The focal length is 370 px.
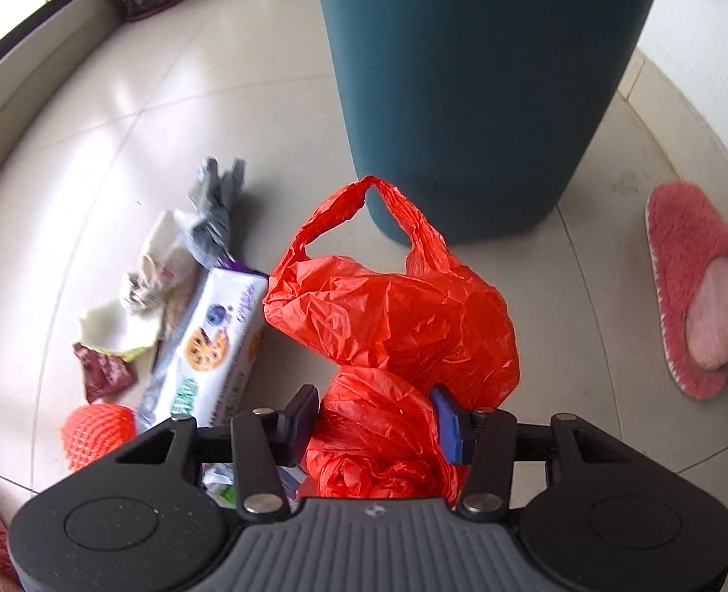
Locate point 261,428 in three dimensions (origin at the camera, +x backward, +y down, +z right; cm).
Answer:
(-9.1, 3.5, -2.7)

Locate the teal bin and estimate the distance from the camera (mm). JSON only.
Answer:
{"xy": [477, 96], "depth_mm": 194}

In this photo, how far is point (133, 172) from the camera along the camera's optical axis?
42.3 centimetres

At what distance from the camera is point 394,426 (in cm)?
11.9

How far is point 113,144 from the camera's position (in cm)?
46.5

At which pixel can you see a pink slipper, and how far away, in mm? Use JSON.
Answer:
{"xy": [692, 281], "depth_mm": 276}

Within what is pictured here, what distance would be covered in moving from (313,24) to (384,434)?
2.603ft

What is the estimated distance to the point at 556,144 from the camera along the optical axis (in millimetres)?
243

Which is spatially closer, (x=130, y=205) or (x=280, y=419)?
(x=280, y=419)

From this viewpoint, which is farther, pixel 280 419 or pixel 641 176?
pixel 641 176

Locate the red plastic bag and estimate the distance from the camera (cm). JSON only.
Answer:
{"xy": [402, 331], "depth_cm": 13.1}

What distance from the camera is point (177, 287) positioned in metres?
0.321

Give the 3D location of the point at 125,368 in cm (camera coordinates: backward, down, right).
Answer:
(-29.0, 6.6, -22.2)

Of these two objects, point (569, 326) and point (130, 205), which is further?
point (130, 205)

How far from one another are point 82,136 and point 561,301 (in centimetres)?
79.1

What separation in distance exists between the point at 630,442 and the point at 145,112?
79.2 centimetres

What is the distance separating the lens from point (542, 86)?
0.185 m

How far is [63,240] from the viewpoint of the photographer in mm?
379

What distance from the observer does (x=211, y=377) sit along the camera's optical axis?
242 mm

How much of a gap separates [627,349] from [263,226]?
1.252 ft
